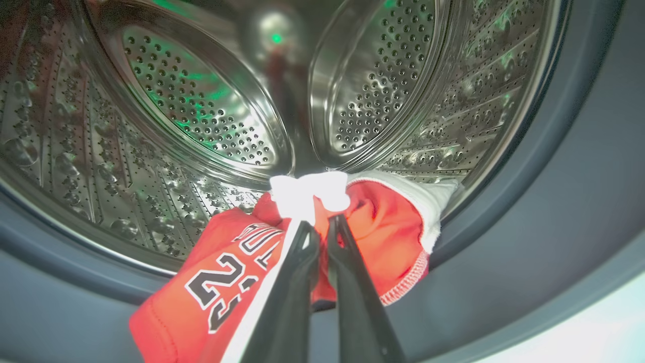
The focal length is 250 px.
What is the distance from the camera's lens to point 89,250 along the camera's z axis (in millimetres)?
183

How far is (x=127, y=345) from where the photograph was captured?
15.5 cm

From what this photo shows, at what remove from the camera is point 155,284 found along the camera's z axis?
0.20 metres

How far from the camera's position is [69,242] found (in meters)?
0.17

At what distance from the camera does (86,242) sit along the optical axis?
0.608ft

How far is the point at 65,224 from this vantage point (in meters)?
0.18

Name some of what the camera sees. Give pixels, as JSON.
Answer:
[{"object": "clothes", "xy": [211, 282]}, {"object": "steel drum", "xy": [201, 101]}, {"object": "grey seal", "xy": [554, 201]}]
